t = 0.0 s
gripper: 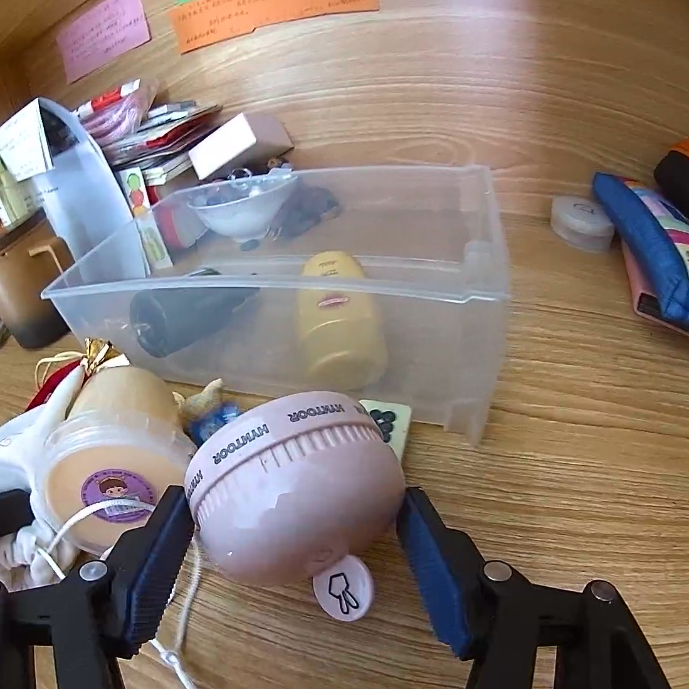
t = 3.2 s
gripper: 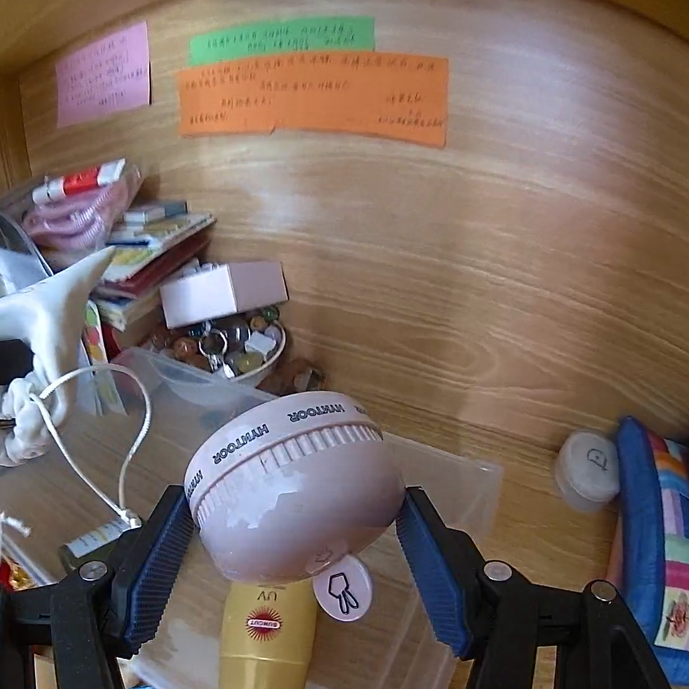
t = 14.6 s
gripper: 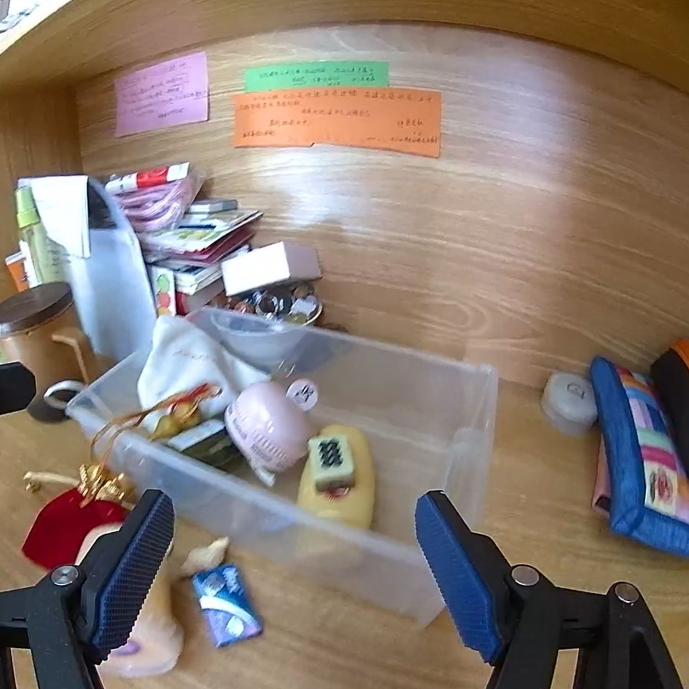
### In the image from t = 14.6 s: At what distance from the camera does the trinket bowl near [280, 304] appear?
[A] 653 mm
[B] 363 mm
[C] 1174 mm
B

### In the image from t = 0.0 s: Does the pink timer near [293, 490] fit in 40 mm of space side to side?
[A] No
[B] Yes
A

